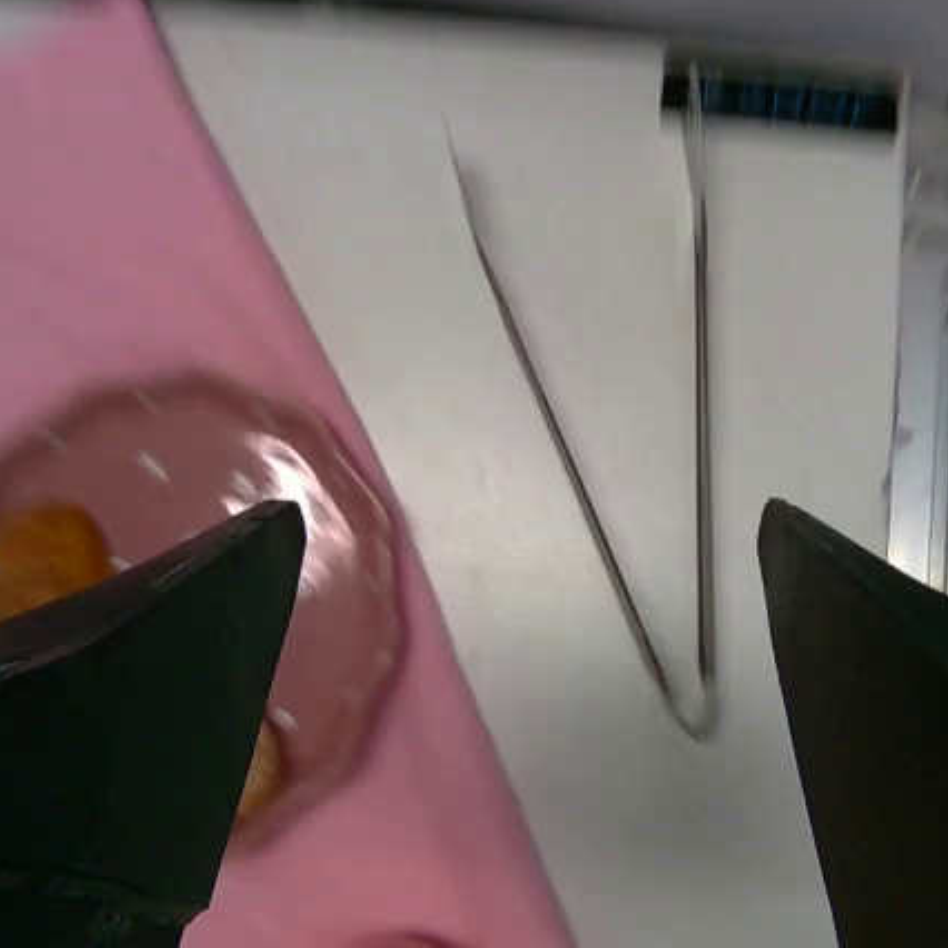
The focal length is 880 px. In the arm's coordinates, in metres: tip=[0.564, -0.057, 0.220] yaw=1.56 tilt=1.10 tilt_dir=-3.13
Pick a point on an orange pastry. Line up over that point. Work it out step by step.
Orange pastry: pixel (41, 559)
Spot straight below the gripper: (566, 576)
Gap right in the picture ~ -0.202 m
Gap up in the picture ~ 0.003 m
Picture right, in the arm's axes = (cos(yaw), sin(yaw)) = (cos(1.56), sin(1.56)) = (0.011, 1.000)
Picture up, in the arm's axes = (-sin(yaw), cos(yaw)) = (-1.000, 0.011)
Move = gap right * picture right + gap up * picture up = -0.202 * (0.011, 1.000) + 0.003 * (-1.000, 0.011) = (-0.005, -0.202) m
Goal = tip + move = (0.564, -0.057) + (-0.005, -0.202) = (0.559, -0.259) m
Length of the move = sqrt((-0.005)**2 + (-0.202)**2) = 0.202 m
Lined up to begin with (within 0.02 m)? 0.202 >= 0.02, so no
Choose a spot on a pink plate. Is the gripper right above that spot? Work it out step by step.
Pink plate: pixel (332, 492)
Spot straight below the gripper: (566, 576)
Gap right in the picture ~ -0.095 m
Gap up in the picture ~ 0.033 m
Picture right, in the arm's axes = (cos(yaw), sin(yaw)) = (cos(1.56), sin(1.56)) = (0.011, 1.000)
Picture up, in the arm's axes = (-sin(yaw), cos(yaw)) = (-1.000, 0.011)
Move = gap right * picture right + gap up * picture up = -0.095 * (0.011, 1.000) + 0.033 * (-1.000, 0.011) = (-0.034, -0.095) m
Goal = tip + move = (0.564, -0.057) + (-0.034, -0.095) = (0.530, -0.152) m
Length of the move = sqrt((-0.034)**2 + (-0.095)**2) = 0.101 m
Lined up (within 0.02 m)? 0.101 >= 0.02, so no
